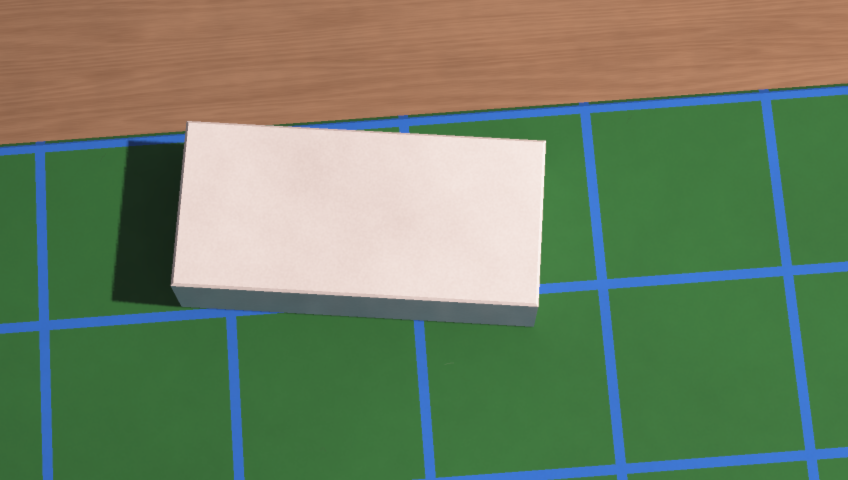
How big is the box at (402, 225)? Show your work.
True size ≈ 10.7 cm
Opposite edges: (178, 213), (541, 233)
Size in pixels = √((541 − 178)² + (233 − 213)²) = 364 px
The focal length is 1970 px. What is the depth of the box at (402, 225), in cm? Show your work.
Depth = focal length × true size / size in pixels = 1970 × 10.7 / 364 = 57.9 cm
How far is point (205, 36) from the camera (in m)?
1.525
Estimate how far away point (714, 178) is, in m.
0.614
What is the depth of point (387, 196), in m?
0.584
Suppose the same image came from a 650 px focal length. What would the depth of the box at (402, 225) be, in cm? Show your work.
Depth = focal length × true size / size in pixels = 650 × 10.7 / 364 = 19.1 cm
